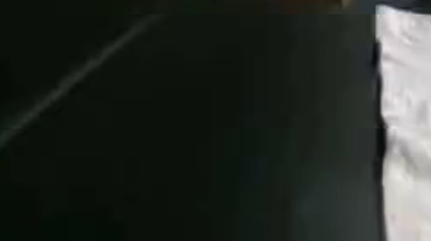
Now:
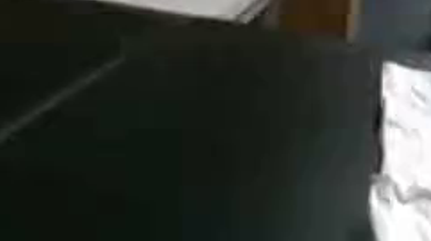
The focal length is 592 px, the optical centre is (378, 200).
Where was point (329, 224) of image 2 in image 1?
[341, 176]
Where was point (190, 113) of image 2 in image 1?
[207, 79]
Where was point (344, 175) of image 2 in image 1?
[351, 133]
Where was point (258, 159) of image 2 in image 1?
[273, 121]
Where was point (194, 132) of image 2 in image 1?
[213, 98]
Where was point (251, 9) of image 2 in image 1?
out of view
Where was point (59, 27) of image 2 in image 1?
out of view
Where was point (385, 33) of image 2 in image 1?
out of view
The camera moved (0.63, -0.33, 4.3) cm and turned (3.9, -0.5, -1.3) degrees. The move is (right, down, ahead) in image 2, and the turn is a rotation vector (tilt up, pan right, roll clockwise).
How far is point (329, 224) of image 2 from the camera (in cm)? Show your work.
Same point in image 1: (341, 176)
Lens distortion: small
Corrected for the turn = (341, 176) rotated by (-3.9, 0.5, 1.3) degrees = (346, 216)
Disparity in x = 346 - 329 = 17 px
Pixels from centre = 346 - 378 = -32 px
Depth = (focal length * move right - pixels from centre * move ahead) / disparity = (592 * 0.63 - (-32) * 4.3) / 17 = (372.96 - (-137.6)) / 17 = 510.56 / 17 = 30.0 cm
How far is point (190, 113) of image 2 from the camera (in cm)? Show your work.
Same point in image 1: (207, 79)
Lens distortion: small
Corrected for the turn = (207, 79) rotated by (-3.9, 0.5, 1.3) degrees = (217, 117)
Disparity in x = 217 - 190 = 27 px
Pixels from centre = 217 - 378 = -161 px
Depth = (focal length * move right - pixels from centre * move ahead) / disparity = (592 * 0.63 - (-161) * 4.3) / 27 = (372.96 - (-692.3)) / 27 = 1065.26 / 27 = 39.5 cm
